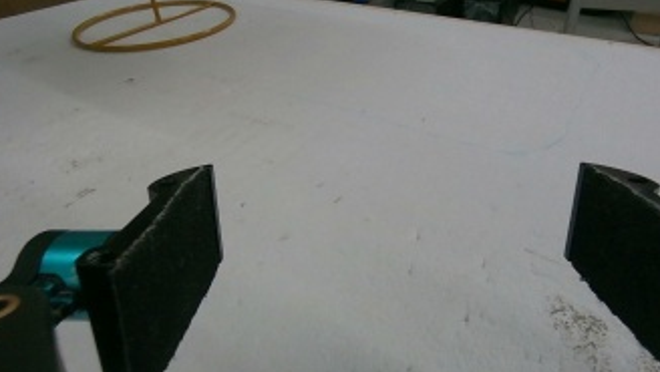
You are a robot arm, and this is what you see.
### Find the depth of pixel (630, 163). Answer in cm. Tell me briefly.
About 21.0 cm from the camera.

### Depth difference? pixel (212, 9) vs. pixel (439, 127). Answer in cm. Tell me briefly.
Pixel (212, 9) is farther by 23.3 cm.

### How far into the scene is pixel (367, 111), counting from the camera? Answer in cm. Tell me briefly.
The depth is 27.1 cm.

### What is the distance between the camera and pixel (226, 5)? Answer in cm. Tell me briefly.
Looks like 48.2 cm.

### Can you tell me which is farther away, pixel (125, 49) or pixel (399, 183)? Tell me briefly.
Pixel (125, 49) is farther.

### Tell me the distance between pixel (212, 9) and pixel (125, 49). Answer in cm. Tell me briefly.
roughly 13.2 cm

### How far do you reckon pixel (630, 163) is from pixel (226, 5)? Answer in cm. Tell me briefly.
Roughly 42.4 cm.

